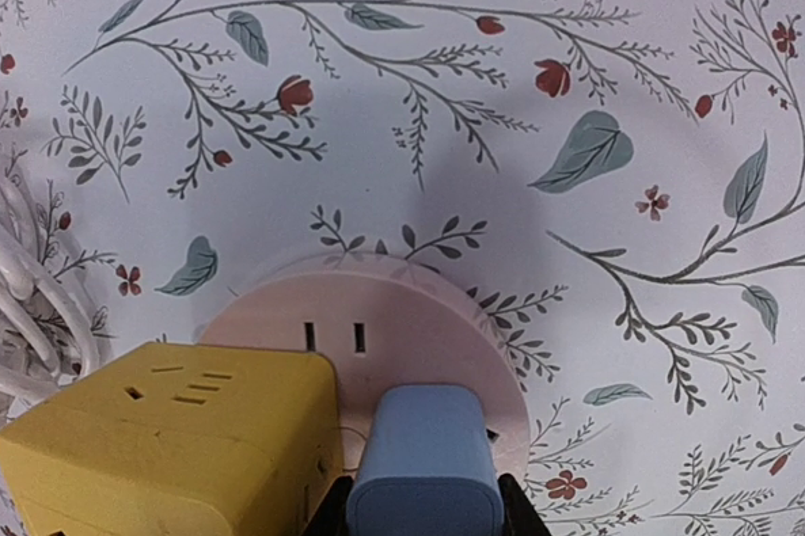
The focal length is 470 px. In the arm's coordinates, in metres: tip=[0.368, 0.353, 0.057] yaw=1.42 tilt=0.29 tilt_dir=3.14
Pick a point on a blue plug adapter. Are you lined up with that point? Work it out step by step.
Blue plug adapter: pixel (425, 491)
Where the gripper would land: (424, 496)
Error right in the picture ~ 0.001 m
Error up in the picture ~ 0.016 m
Picture right, in the arm's axes = (cos(yaw), sin(yaw)) = (cos(1.42), sin(1.42)) = (0.150, 0.989)
Picture up, in the arm's axes = (-sin(yaw), cos(yaw)) = (-0.989, 0.150)
Move = error right * picture right + error up * picture up = 0.001 * (0.150, 0.989) + 0.016 * (-0.989, 0.150) = (-0.016, 0.003) m
Target = tip + move = (0.368, 0.353) + (-0.016, 0.003) = (0.352, 0.356) m
Length of the move = sqrt((-0.016)**2 + 0.003**2) = 0.016 m
Lined up (within 0.02 m)? 0.016 < 0.02, so yes
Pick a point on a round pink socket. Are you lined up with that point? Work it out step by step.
Round pink socket: pixel (390, 322)
Where the gripper would land: (424, 496)
Error right in the picture ~ -0.008 m
Error up in the picture ~ 0.034 m
Picture right, in the arm's axes = (cos(yaw), sin(yaw)) = (cos(1.42), sin(1.42)) = (0.150, 0.989)
Picture up, in the arm's axes = (-sin(yaw), cos(yaw)) = (-0.989, 0.150)
Move = error right * picture right + error up * picture up = -0.008 * (0.150, 0.989) + 0.034 * (-0.989, 0.150) = (-0.035, -0.003) m
Target = tip + move = (0.368, 0.353) + (-0.035, -0.003) = (0.333, 0.350) m
Length of the move = sqrt((-0.035)**2 + (-0.003)**2) = 0.035 m
Lined up (within 0.02 m)? 0.035 >= 0.02, so no
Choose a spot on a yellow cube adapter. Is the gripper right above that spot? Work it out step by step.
Yellow cube adapter: pixel (166, 457)
Where the gripper would land: (424, 496)
Error right in the picture ~ -0.040 m
Error up in the picture ~ 0.025 m
Picture right, in the arm's axes = (cos(yaw), sin(yaw)) = (cos(1.42), sin(1.42)) = (0.150, 0.989)
Picture up, in the arm's axes = (-sin(yaw), cos(yaw)) = (-0.989, 0.150)
Move = error right * picture right + error up * picture up = -0.040 * (0.150, 0.989) + 0.025 * (-0.989, 0.150) = (-0.031, -0.036) m
Target = tip + move = (0.368, 0.353) + (-0.031, -0.036) = (0.337, 0.317) m
Length of the move = sqrt((-0.031)**2 + (-0.036)**2) = 0.048 m
Lined up (within 0.02 m)? 0.048 >= 0.02, so no
